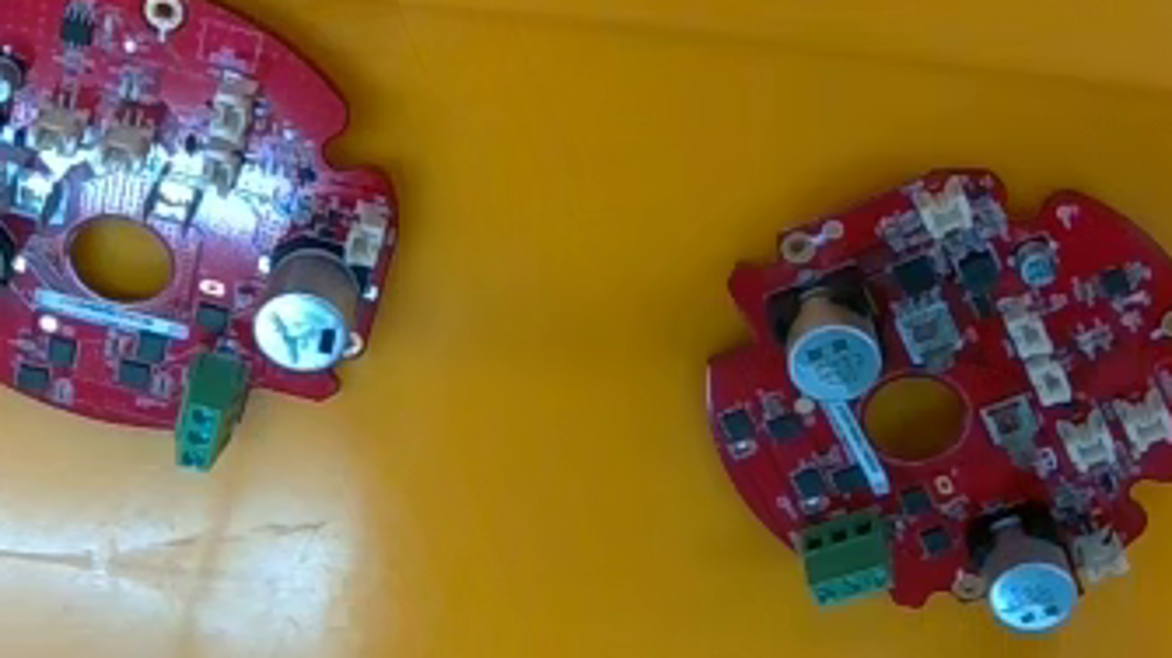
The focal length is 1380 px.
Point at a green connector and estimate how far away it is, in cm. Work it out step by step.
Location: (215, 400)
Endpoints: (198, 466), (224, 353)
Span in the image = √((224 - 198)² + (466 - 353)²) = 116 px
Physical span ≈ 2.1 cm
Distance from the camera = focal length × physical span / span in the image = 1380 × 2.1 / 116 = 25.0 cm
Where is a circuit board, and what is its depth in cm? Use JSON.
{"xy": [1065, 362], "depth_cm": 24.8}
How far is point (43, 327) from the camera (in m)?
0.25
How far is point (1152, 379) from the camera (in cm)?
24.9
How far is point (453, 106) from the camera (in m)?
0.24
